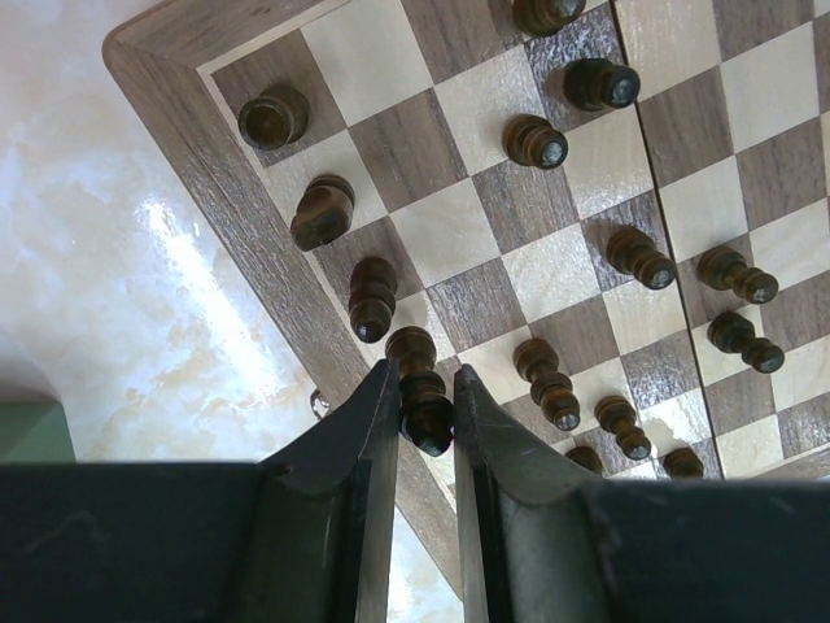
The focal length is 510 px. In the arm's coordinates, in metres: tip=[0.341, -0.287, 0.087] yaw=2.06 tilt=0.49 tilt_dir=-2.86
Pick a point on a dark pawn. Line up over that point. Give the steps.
Dark pawn: at (730, 330)
Spot straight below the gripper: (424, 377)
Offset right in the image ≈ 0.121 m
Offset up in the image ≈ -0.008 m (measured in the arm's xy plane; from this camera angle, the point appears above the landing spot)
Image right, in the arm's axes = (cos(yaw), sin(yaw)) = (cos(2.06), sin(2.06)) = (-0.470, 0.883)
Image up, in the arm's axes = (-sin(yaw), cos(yaw)) = (-0.883, -0.470)
Move = offset right × image right + offset up × image up = 0.121 × (-0.470, 0.883) + (-0.008) × (-0.883, -0.470) = (-0.050, 0.111) m
New position = tip + move = (0.341, -0.287) + (-0.050, 0.111) = (0.291, -0.176) m
Length of the move = √((-0.050)² + 0.111²) = 0.122 m
Lined up before the move (within 0.02 m)? 0.122 ≥ 0.02, so no
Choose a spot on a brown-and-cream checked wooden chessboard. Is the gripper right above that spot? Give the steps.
Brown-and-cream checked wooden chessboard: at (413, 85)
Spot straight below the gripper: (424, 377)
Offset right in the image ≈ 0.002 m
Offset up in the image ≈ 0.080 m
Image right, in the arm's axes = (cos(yaw), sin(yaw)) = (cos(2.06), sin(2.06)) = (-0.470, 0.883)
Image up, in the arm's axes = (-sin(yaw), cos(yaw)) = (-0.883, -0.470)
Move = offset right × image right + offset up × image up = 0.002 × (-0.470, 0.883) + 0.080 × (-0.883, -0.470) = (-0.072, -0.036) m
New position = tip + move = (0.341, -0.287) + (-0.072, -0.036) = (0.269, -0.323) m
Length of the move = √((-0.072)² + (-0.036)²) = 0.080 m
Lined up (within 0.02 m)? 0.080 ≥ 0.02, so no
